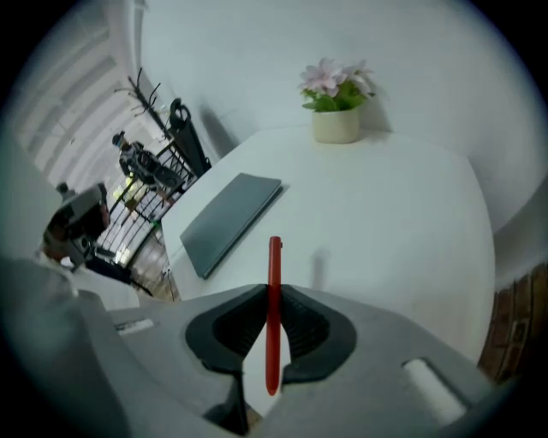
[request] Give the depth of the red pen at (x=274, y=316) relative to the camera. Give it in centimetres.
[reply] 9.4
[request] The small potted flower at (x=335, y=110): more than 60 cm from the lens or not? Reply YES or NO.
[reply] NO
[request] Which is nearest the camera out of the notebook at (x=227, y=221) and the surface at (x=227, y=295)?
[reply] surface at (x=227, y=295)
[request] What's the distance from my viewpoint to the surface at (x=195, y=242) in centimetres?
[reply] 23.4
[request] distance from camera to the surface at (x=199, y=190) in centimetres?
[reply] 41.3
[request] What's the range from the camera to the surface at (x=276, y=263) in centimetres?
[reply] 11.4
[request] What's the distance between the notebook at (x=227, y=221) and the red pen at (x=274, y=316) in centimetres?
[reply] 18.4
